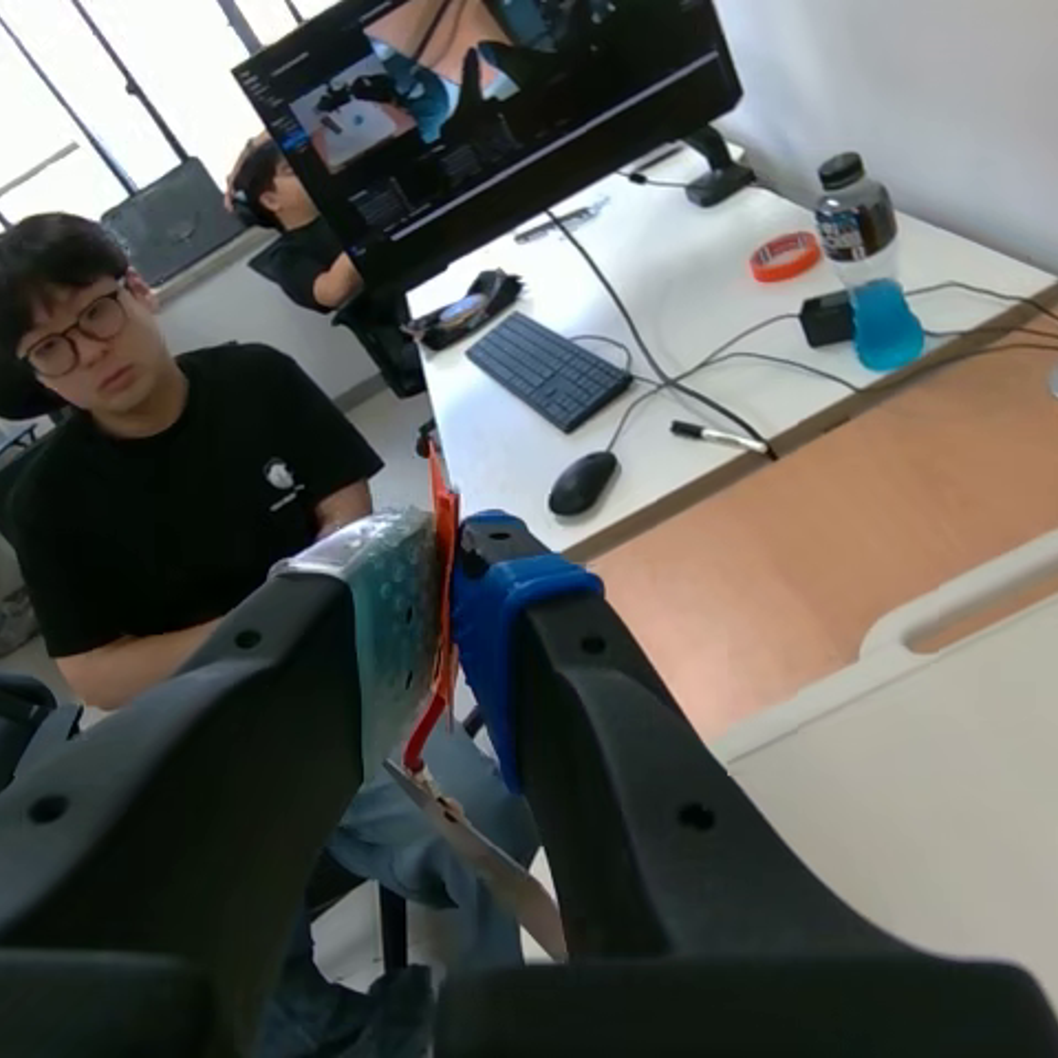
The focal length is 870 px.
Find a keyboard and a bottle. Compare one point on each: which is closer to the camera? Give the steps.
Keyboard: at (556, 375), depth ≈ 120.8 cm
Bottle: at (856, 219), depth ≈ 80.3 cm
Compare the depths: 80.3 < 120.8
Closer: bottle
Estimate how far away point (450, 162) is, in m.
1.203
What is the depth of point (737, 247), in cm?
126.2
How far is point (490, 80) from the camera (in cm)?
115.1
